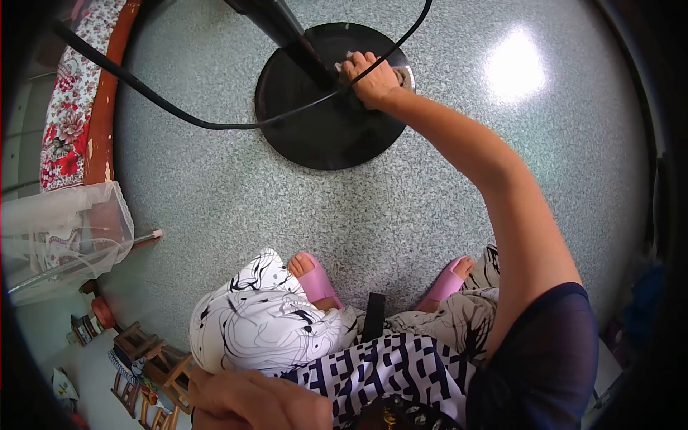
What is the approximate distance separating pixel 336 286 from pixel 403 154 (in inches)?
13.96

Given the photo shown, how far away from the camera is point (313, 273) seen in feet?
1.650

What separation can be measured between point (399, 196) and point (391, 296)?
253mm

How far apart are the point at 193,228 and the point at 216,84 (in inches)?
18.22

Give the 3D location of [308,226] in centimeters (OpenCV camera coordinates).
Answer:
(-6.4, 4.2, 52.4)

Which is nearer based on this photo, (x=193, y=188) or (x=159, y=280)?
(x=193, y=188)

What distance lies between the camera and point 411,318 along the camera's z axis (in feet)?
1.051

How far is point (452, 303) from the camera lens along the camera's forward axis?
219mm

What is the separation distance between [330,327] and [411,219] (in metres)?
0.295

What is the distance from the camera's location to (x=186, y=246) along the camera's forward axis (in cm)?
64.5

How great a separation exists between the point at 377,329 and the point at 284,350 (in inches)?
7.10

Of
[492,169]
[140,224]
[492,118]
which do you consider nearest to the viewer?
[492,169]

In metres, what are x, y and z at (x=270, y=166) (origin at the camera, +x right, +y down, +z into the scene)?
(-0.156, -0.102, 0.517)

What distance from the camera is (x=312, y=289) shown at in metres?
0.488

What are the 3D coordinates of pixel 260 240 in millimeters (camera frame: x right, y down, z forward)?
(-198, 84, 560)

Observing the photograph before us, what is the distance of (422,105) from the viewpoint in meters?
0.266

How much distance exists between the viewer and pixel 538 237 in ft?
0.394

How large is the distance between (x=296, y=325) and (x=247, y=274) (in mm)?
95

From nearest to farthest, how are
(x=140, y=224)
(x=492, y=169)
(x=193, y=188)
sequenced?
(x=492, y=169)
(x=193, y=188)
(x=140, y=224)

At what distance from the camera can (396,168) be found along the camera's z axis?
455 millimetres

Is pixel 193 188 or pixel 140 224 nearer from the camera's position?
pixel 193 188

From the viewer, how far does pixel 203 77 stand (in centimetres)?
52.2
